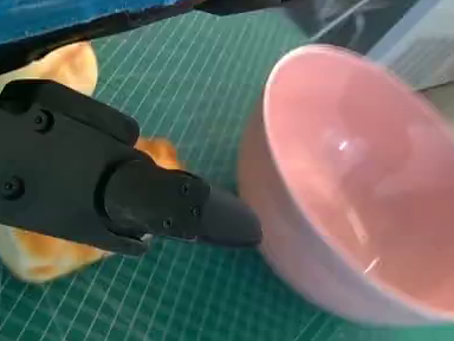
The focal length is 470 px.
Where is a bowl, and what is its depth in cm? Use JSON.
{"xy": [369, 198], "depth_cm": 37.8}
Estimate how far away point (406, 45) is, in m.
1.193
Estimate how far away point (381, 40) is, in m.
1.194
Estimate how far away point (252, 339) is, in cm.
28.1
